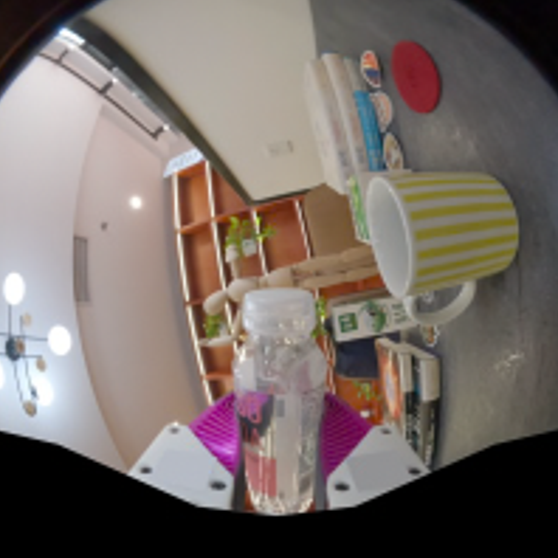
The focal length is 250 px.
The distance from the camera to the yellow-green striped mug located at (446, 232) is 10 cm.
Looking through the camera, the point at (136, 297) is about 187 cm away.
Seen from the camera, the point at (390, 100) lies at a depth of 22 cm.
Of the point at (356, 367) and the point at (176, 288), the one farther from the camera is the point at (176, 288).
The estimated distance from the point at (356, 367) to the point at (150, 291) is 192 cm.
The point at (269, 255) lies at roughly 249 cm from the camera.
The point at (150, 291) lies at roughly 208 cm from the camera.
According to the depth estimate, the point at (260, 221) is 243 cm from the camera.
